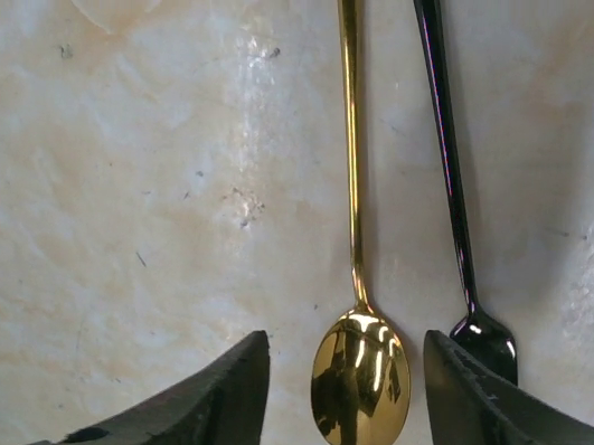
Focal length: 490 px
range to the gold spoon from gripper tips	3 cm
